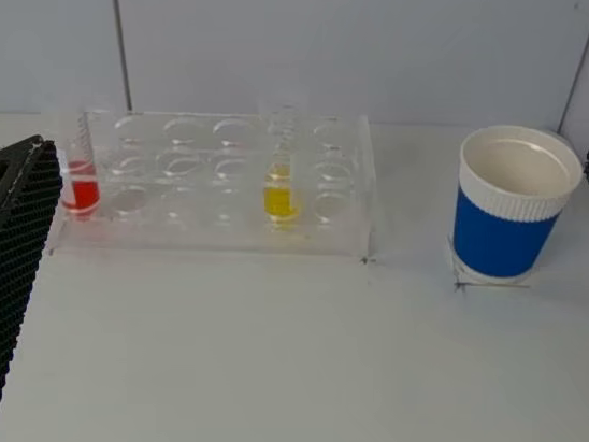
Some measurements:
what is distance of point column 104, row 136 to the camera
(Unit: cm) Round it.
50
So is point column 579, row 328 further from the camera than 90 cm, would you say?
no
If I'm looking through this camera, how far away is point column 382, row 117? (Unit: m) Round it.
0.64
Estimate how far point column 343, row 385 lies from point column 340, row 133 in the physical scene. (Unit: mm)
179
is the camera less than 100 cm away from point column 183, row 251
yes
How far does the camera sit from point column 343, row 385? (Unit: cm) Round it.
44
